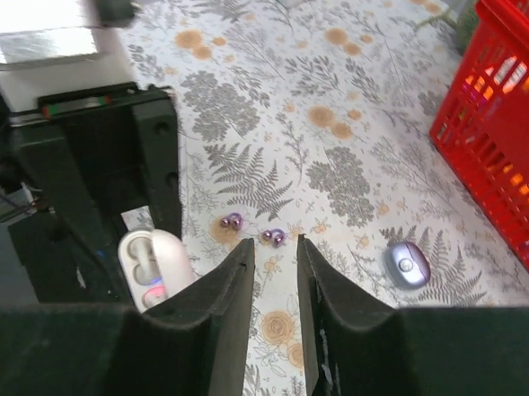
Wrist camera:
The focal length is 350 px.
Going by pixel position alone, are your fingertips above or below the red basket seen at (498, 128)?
Below.

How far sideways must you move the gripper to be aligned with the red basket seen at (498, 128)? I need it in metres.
Right 0.259 m.

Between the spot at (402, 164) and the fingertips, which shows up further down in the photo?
The fingertips.

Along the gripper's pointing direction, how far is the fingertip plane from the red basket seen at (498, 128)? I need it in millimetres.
249 mm.

